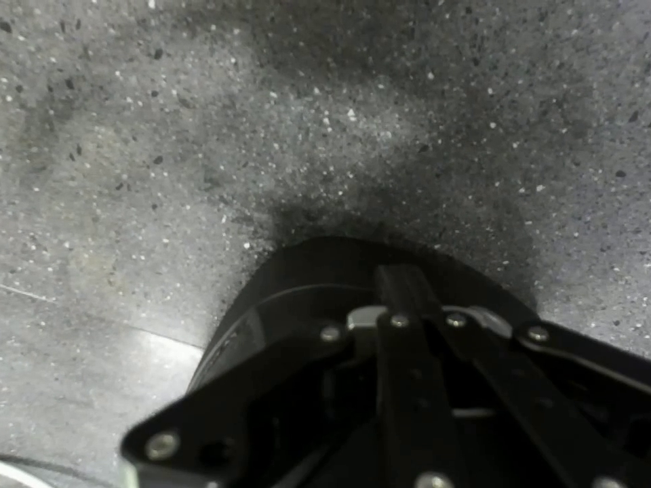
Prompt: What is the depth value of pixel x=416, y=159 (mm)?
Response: It's about 198 millimeters away.

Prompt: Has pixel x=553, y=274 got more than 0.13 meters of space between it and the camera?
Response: yes

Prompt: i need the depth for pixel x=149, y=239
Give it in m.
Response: Its depth is about 0.235 meters.

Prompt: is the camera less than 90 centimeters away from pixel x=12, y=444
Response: yes

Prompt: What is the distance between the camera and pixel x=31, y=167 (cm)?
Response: It's 21.5 centimeters away.

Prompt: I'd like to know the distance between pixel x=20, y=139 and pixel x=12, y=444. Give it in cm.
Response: It comes to 30.1 centimeters.

